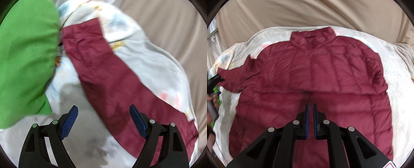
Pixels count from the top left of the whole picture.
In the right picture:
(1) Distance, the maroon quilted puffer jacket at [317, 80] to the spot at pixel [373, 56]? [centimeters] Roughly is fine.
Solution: About 26cm apart.
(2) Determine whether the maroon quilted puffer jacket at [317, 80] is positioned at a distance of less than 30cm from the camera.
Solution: yes
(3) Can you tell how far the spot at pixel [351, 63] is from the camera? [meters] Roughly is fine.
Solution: The depth is 0.24m.
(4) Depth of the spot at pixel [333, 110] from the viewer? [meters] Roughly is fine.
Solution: 0.17m, roughly.
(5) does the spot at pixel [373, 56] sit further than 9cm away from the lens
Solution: yes
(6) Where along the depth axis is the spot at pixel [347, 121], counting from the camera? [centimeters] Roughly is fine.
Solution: Maybe 15cm.
